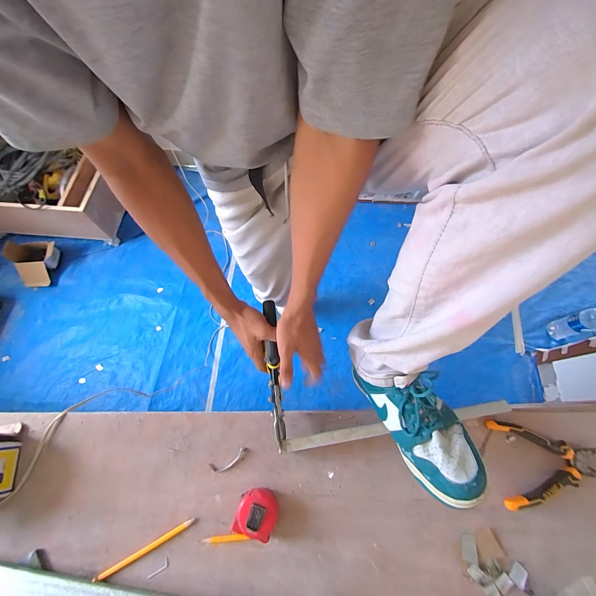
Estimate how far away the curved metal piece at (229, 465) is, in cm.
49.4
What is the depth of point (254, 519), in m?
0.439
